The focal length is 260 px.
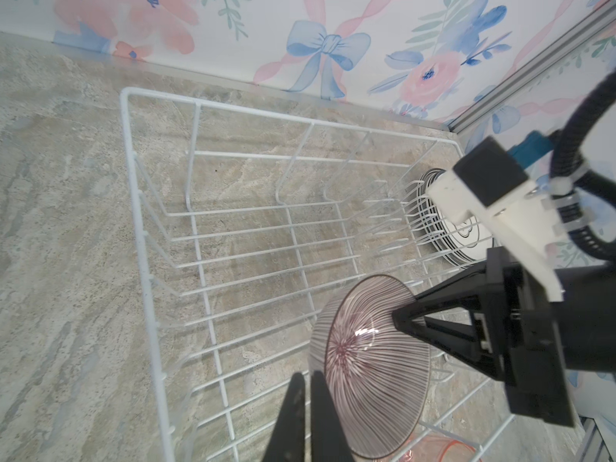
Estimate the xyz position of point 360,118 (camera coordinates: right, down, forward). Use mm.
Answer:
(104, -207, 513)

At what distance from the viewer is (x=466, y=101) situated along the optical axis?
2.198 feet

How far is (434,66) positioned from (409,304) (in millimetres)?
508

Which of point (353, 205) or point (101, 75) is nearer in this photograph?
point (101, 75)

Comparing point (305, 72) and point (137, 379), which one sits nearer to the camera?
point (137, 379)

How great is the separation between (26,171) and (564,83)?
91.6 centimetres

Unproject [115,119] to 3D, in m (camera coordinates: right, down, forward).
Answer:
(-0.209, -0.113, 0.285)

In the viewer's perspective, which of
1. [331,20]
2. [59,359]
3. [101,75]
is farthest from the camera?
[331,20]

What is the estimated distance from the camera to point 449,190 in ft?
0.524

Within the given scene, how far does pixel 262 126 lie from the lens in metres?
0.382

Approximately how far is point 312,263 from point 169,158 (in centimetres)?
20.8

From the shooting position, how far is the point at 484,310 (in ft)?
0.538

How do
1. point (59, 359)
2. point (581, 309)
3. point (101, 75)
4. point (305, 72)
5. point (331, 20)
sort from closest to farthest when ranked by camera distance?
point (581, 309), point (59, 359), point (101, 75), point (331, 20), point (305, 72)

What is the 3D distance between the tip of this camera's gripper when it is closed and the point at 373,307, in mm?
136

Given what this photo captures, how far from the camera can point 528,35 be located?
524 mm

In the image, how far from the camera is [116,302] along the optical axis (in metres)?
0.231

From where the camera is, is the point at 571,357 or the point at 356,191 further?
the point at 356,191

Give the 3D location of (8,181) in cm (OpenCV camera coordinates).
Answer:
(-25.7, -4.0, 22.3)

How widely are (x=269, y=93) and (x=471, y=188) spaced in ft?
1.160

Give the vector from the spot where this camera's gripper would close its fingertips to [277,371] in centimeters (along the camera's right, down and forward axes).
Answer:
(-3.2, 8.9, 18.4)

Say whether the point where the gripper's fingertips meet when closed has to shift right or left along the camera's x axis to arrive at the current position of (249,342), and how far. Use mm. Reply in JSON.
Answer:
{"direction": "left", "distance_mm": 61}

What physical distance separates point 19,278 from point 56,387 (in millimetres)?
87

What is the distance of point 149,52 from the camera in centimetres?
33.5

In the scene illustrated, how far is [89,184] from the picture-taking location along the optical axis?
25.1cm

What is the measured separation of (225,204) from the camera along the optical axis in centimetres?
31.3

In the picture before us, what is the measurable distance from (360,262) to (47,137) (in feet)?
1.242

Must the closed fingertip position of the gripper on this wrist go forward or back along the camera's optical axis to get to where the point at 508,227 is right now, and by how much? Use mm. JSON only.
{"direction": "forward", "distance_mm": 52}
